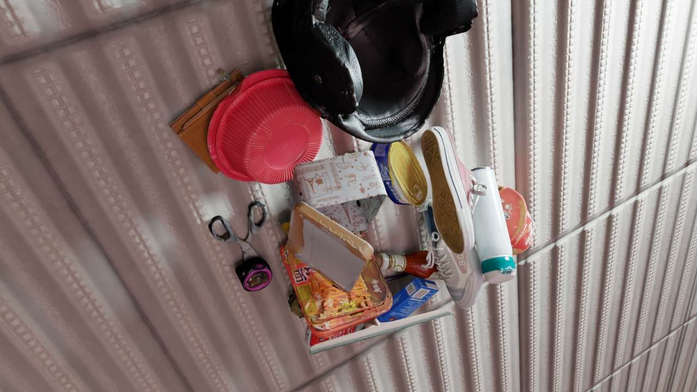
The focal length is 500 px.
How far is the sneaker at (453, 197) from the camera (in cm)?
92.6
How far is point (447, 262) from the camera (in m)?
0.950
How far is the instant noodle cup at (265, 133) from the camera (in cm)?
74.5
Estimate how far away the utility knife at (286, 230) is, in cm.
86.7
